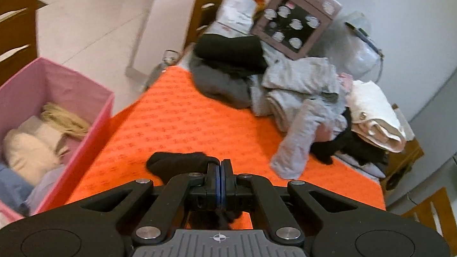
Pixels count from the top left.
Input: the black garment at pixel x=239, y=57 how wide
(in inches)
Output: 3.5 inches
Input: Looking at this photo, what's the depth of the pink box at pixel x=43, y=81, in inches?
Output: 23.2 inches.
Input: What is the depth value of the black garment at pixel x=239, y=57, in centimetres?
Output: It's 55.6 centimetres away.
